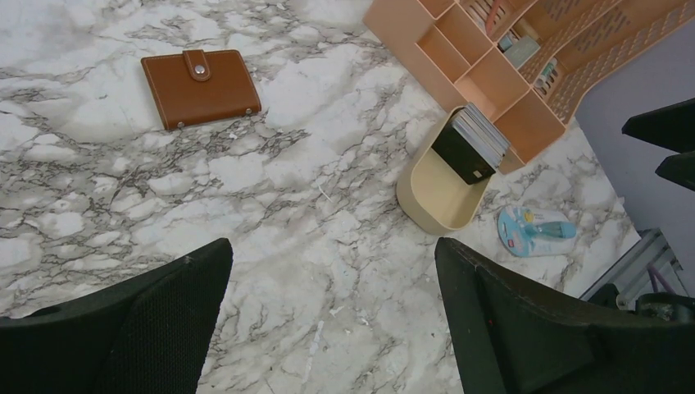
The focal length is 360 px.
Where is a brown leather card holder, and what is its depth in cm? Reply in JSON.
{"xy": [201, 84], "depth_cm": 37.8}
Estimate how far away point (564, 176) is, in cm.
62.8
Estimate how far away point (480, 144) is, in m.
0.470
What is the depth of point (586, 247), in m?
0.600
